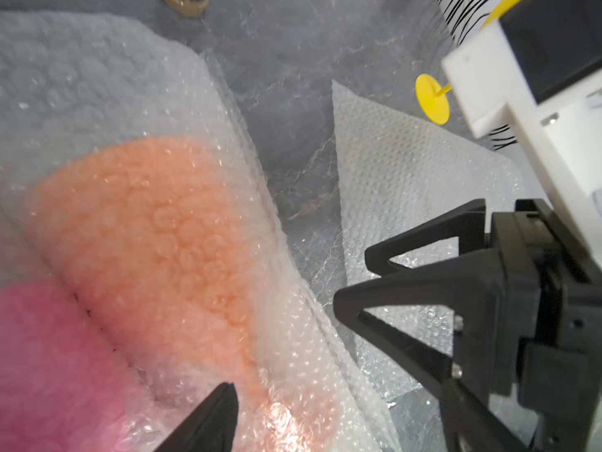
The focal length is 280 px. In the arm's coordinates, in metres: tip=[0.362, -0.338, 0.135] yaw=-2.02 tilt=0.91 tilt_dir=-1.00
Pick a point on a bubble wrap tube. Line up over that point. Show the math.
Bubble wrap tube: pixel (15, 395)
Where the gripper would land: (257, 362)
Error right in the picture ≈ -0.091 m
Error up in the picture ≈ 0.002 m
Picture right, in the arm's axes = (cos(yaw), sin(yaw)) = (cos(-2.02), sin(-2.02)) = (-0.434, -0.901)
Picture up, in the arm's axes = (-sin(yaw), cos(yaw)) = (0.901, -0.434)
Move = error right * picture right + error up * picture up = -0.091 * (-0.434, -0.901) + 0.002 * (0.901, -0.434) = (0.041, 0.081) m
Goal = tip + move = (0.362, -0.338) + (0.041, 0.081) = (0.403, -0.257) m
Distance to move = sqrt(0.041^2 + 0.081^2) = 0.091 m
Lined up before moving (within 0.02 m)? 0.091 >= 0.02, so no
